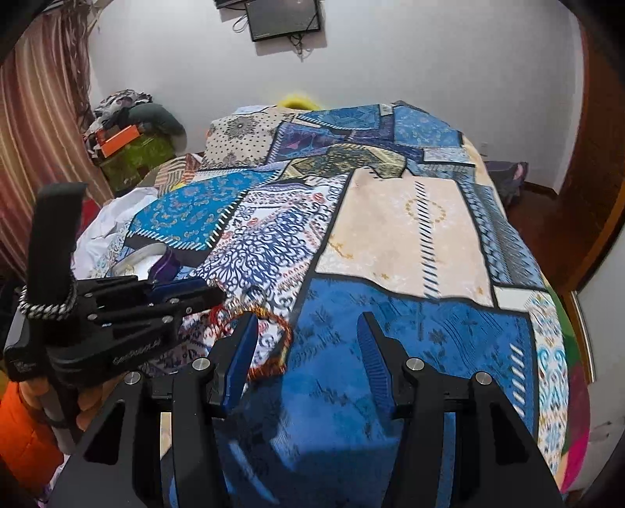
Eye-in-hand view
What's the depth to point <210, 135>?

roughly 64.2 cm

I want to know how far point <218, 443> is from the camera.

roughly 9.3 cm

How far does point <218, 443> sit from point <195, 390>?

roughly 6.4 cm

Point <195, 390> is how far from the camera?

roughly 6.2 cm

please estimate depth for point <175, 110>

roughly 135.4 cm

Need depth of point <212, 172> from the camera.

roughly 61.4 cm

